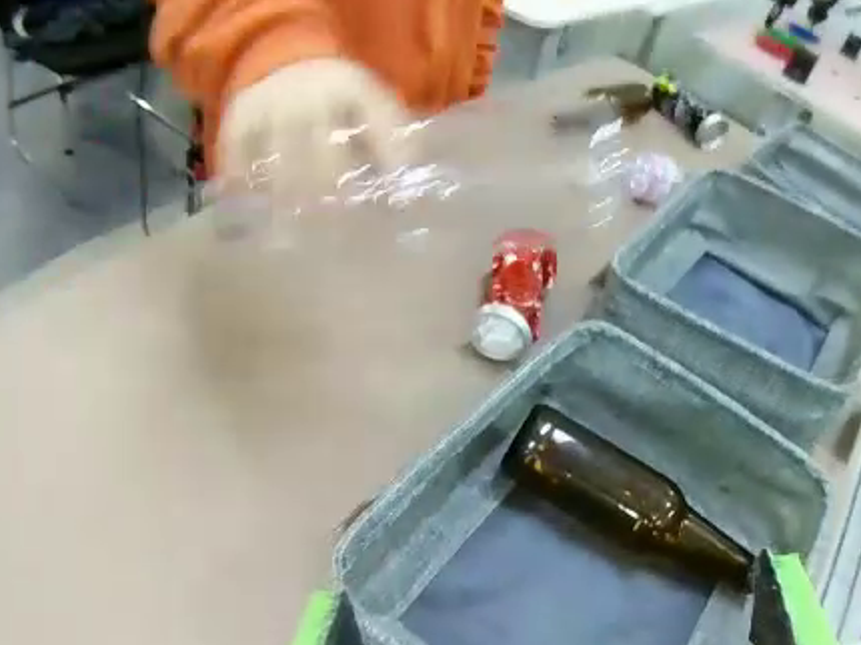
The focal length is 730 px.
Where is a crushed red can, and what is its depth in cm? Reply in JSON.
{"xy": [513, 283], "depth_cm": 56.8}
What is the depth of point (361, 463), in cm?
47.0
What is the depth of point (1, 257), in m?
1.53
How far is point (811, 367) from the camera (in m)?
0.68
